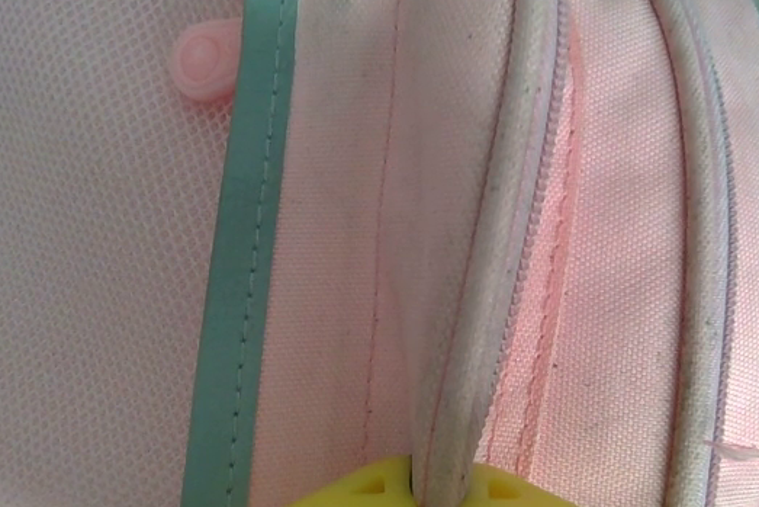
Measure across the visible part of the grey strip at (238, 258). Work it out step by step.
Real size ≈ 1.2 cm
Edge pixels: (213, 256), (270, 262)
Size in pixels = √((270 − 213)² + (262 − 256)²) = 57 px
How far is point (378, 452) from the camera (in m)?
0.11
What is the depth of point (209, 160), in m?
0.13
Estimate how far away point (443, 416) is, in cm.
8.1
